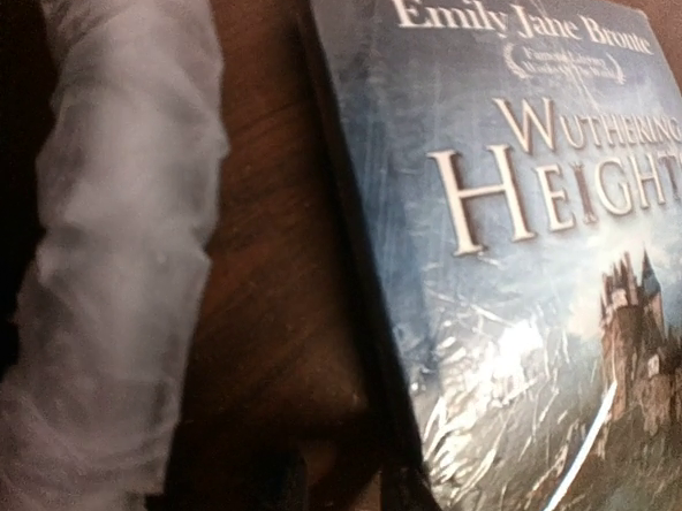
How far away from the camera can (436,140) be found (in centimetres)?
8.2

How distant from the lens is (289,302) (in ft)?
0.317

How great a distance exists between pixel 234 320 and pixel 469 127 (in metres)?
0.074

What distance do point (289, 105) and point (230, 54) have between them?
2.4 cm

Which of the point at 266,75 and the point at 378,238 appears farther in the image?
the point at 266,75

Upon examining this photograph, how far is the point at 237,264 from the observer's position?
0.310 feet

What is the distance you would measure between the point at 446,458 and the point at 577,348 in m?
0.045

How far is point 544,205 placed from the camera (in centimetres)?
8.6

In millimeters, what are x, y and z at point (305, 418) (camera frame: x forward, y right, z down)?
(95, -9, 43)

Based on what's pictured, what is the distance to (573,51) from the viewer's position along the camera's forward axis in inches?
3.82

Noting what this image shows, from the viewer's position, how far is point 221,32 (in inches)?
3.84

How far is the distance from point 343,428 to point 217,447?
0.034 metres

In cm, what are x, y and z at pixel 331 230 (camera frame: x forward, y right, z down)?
(10.0, -0.3, -0.6)

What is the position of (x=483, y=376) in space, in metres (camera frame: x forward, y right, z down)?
(0.080, 0.032, 0.027)

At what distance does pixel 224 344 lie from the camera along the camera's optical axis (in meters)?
0.092

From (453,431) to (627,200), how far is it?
0.282 feet

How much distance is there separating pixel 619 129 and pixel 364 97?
0.086 meters

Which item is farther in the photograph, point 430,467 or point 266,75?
point 266,75

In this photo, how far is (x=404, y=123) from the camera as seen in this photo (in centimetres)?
8.1

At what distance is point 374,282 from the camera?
78 millimetres

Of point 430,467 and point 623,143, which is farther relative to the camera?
point 623,143
